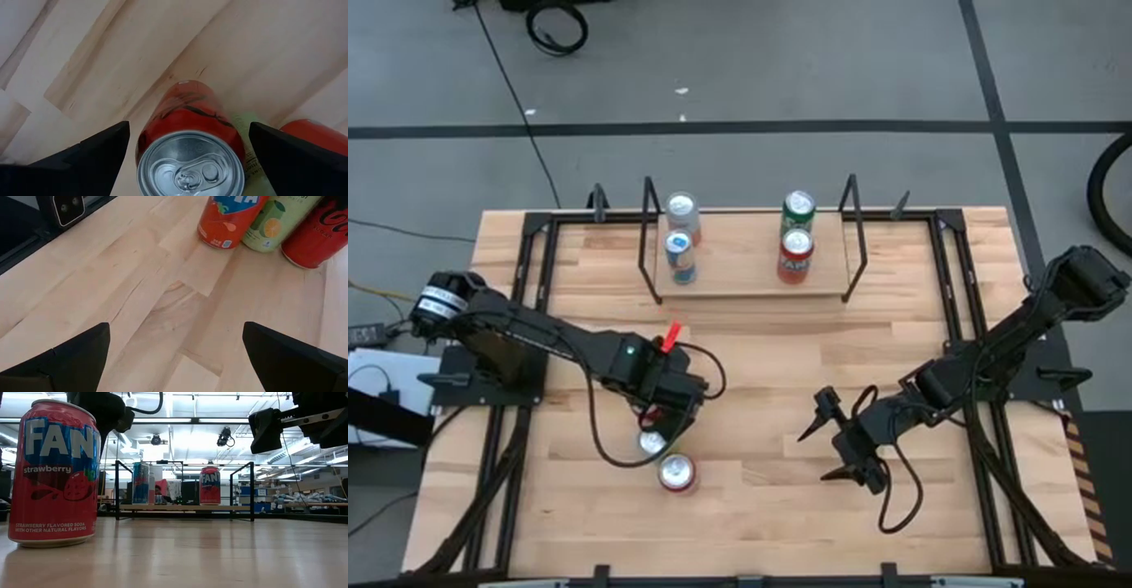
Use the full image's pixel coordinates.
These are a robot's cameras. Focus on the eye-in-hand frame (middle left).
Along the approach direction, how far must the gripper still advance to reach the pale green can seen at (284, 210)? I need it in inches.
Still 7.0 in.

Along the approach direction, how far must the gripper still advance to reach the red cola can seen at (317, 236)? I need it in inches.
Still 7.3 in.

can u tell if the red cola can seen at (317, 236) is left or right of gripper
Right, judging by the image.

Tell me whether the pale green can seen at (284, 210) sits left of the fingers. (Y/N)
N.

